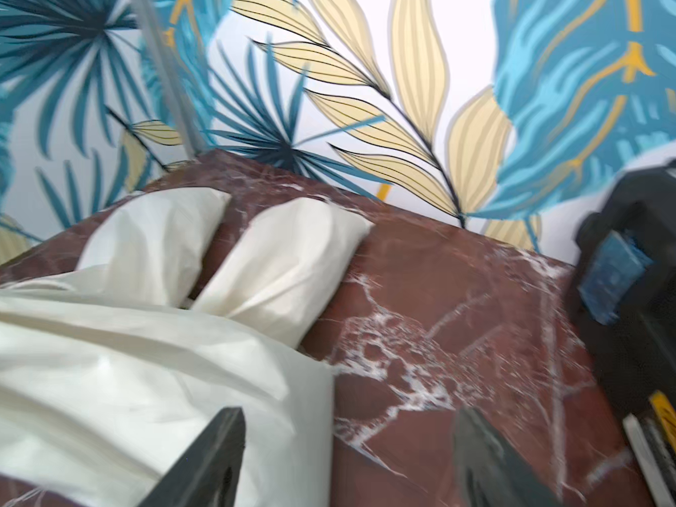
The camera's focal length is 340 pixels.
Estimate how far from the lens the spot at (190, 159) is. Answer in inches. 33.7 inches
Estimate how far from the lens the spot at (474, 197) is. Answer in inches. 20.0 inches
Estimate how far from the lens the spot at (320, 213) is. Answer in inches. 18.0 inches
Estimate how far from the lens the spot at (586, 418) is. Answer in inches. 12.9 inches
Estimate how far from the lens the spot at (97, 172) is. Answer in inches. 27.7 inches
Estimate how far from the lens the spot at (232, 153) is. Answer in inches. 30.9 inches
